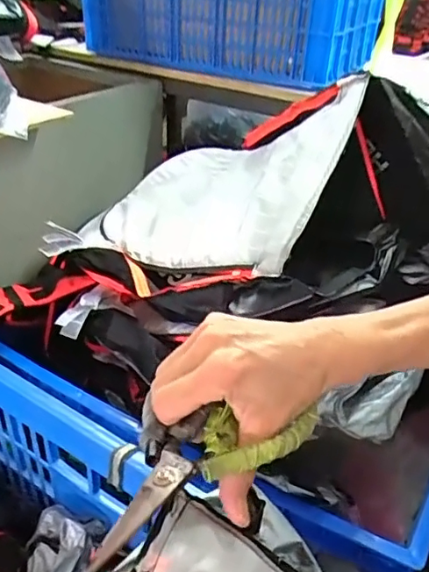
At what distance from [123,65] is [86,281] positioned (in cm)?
51.0

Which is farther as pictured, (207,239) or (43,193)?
(43,193)

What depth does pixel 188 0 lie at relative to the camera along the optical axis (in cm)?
108.8

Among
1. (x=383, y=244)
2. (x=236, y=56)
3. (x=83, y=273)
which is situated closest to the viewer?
(x=383, y=244)

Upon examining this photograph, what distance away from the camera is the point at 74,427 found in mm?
694

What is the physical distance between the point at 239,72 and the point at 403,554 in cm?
88.9

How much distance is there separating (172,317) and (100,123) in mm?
545

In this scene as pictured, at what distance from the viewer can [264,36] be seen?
1052 millimetres

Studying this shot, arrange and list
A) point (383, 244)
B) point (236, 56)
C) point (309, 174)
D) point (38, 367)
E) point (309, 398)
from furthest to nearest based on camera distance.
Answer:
point (236, 56) > point (38, 367) > point (383, 244) > point (309, 174) > point (309, 398)

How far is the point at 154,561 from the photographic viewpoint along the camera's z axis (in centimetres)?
25.2

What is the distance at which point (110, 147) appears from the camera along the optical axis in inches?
45.55

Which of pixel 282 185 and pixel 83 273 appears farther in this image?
pixel 83 273

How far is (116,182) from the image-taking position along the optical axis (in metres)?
1.191

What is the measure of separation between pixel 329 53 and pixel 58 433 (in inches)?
32.32

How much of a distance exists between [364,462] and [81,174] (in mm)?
770

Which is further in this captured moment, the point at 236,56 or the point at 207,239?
the point at 236,56

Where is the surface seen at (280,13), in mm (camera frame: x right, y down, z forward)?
(119, -488, 1033)

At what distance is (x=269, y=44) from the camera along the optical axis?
41.49 inches

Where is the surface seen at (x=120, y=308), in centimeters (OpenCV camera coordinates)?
(-15.1, 3.8, 87.1)

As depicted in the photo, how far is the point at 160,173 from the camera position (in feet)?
3.312

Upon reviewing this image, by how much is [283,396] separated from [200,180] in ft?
2.337

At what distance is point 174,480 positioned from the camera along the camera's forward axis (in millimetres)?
270

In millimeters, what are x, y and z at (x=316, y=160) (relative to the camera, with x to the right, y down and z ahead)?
(126, -153, 693)
